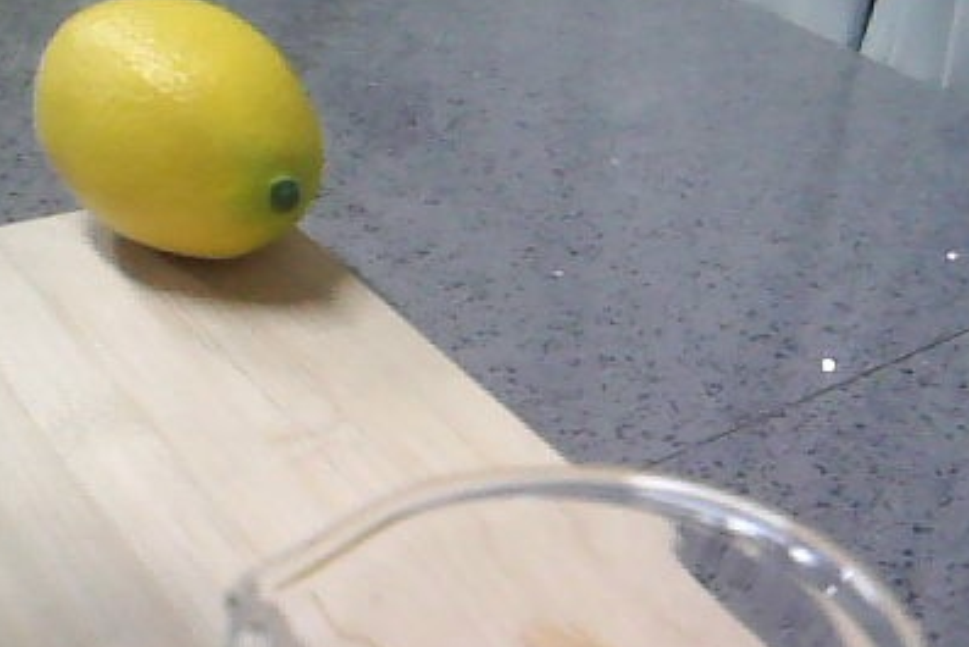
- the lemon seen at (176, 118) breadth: 3 inches
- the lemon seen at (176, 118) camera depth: 12 inches
